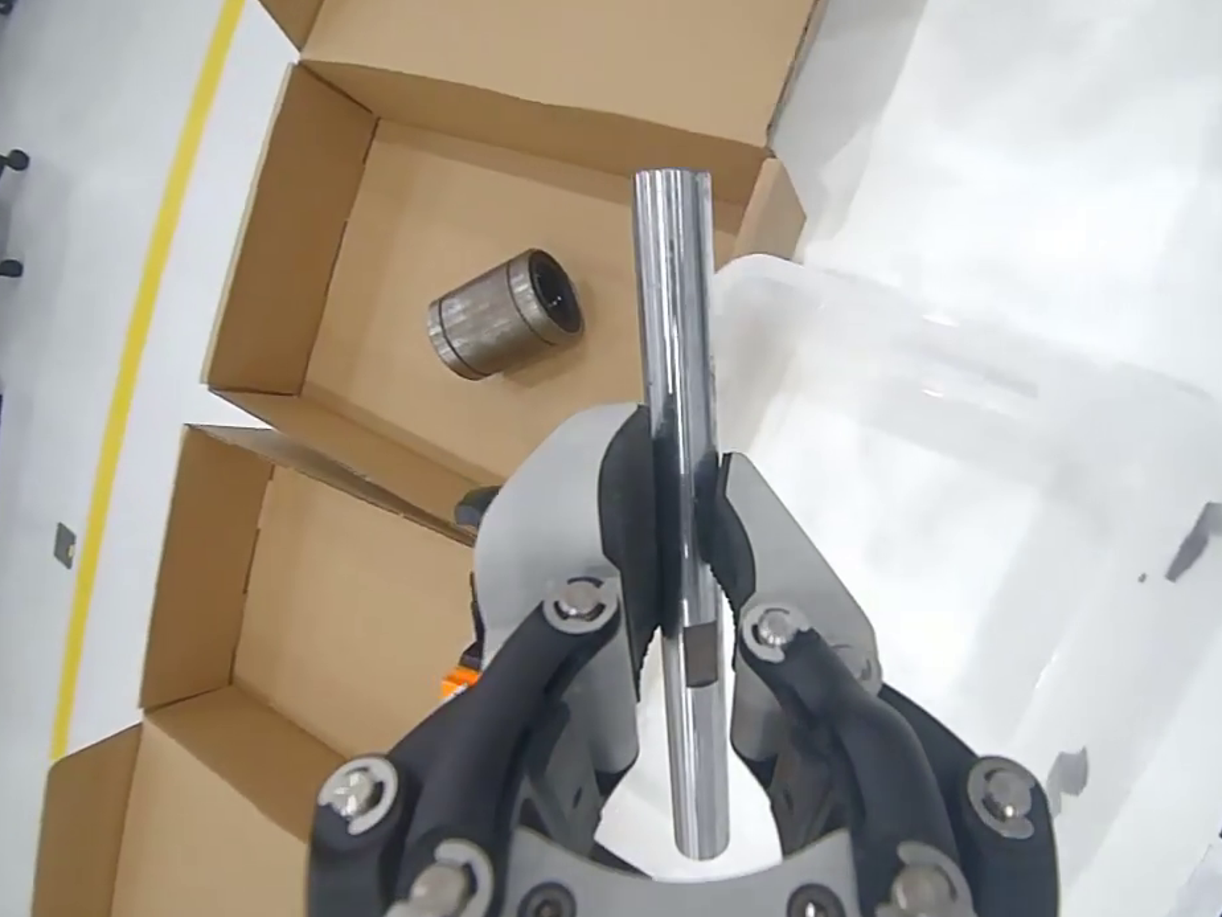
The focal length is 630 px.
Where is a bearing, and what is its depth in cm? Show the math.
Position in the image: (501, 311)
Edge pixels: (436, 354), (573, 285)
Apparent size = √((573 − 436)² + (354 − 285)²) = 153 px
Actual size ≈ 8.5 cm
Depth = focal length × actual size ÷ apparent size = 630 × 8.5 ÷ 153 = 35.0 cm
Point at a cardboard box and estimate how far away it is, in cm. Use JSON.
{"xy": [300, 254], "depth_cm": 41.0}
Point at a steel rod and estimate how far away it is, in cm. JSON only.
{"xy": [673, 294], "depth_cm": 11.9}
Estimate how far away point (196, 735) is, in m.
0.416
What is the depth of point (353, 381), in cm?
42.9
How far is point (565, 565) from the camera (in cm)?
9.5
